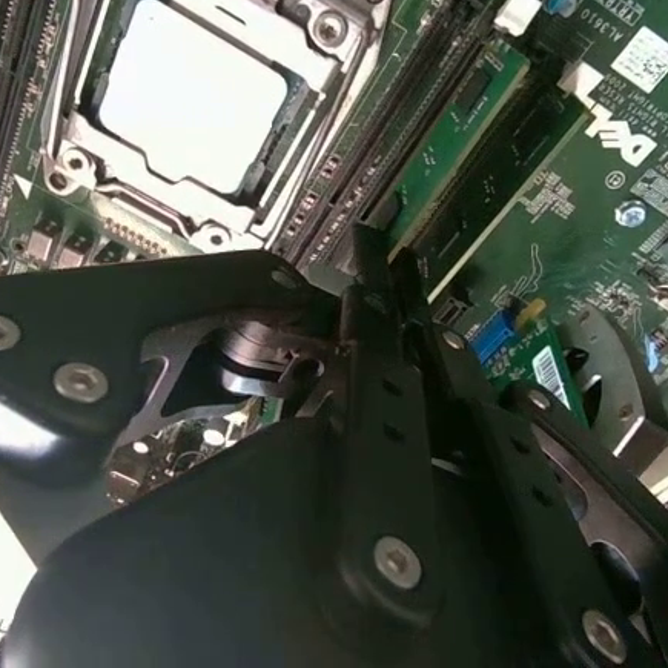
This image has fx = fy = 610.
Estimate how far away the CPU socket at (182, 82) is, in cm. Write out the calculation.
True size ≈ 7.8 cm
Edges: (62, 51), (341, 124)
Size in the image = √((341 − 62)² + (124 − 51)²) = 288 px
Distance = focal length × true size / size in the image = 610 × 7.8 / 288 = 16.5 cm
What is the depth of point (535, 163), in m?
0.138
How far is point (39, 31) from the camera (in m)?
0.163
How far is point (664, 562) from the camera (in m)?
0.092
